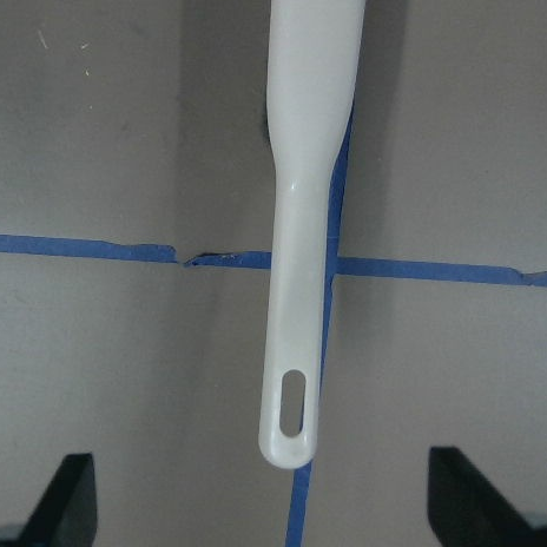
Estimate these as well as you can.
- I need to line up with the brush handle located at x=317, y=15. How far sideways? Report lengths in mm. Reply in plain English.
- The left/right displacement of the brush handle located at x=317, y=15 relative to the tool tip is 29 millimetres to the right.
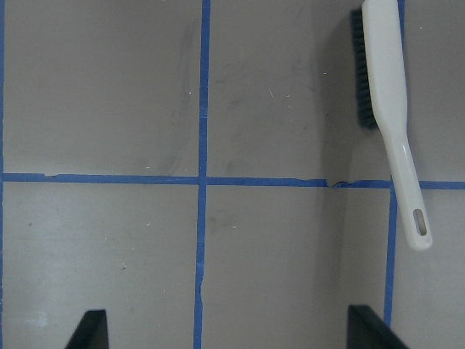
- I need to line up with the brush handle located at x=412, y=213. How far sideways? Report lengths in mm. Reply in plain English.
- The left/right displacement of the brush handle located at x=412, y=213 relative to the tool tip is 209 millimetres to the right.
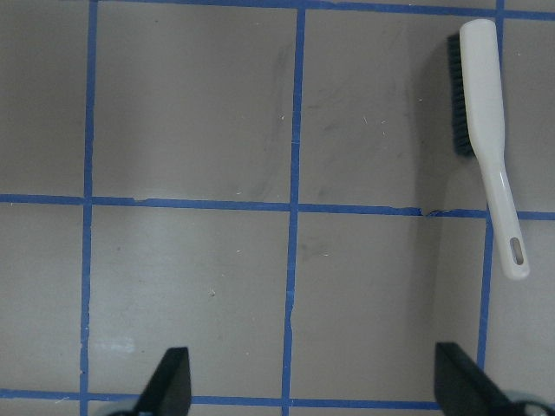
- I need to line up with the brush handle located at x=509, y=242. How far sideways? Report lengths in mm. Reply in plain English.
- The left/right displacement of the brush handle located at x=509, y=242 relative to the tool tip is 217 millimetres to the right.
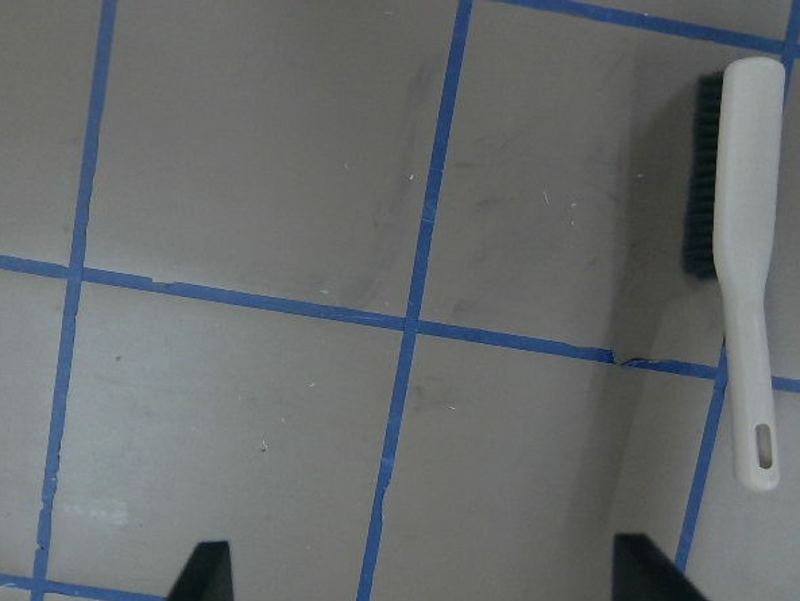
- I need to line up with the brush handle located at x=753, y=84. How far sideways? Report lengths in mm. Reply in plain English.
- The left/right displacement of the brush handle located at x=753, y=84 relative to the tool tip is 229 millimetres to the right.
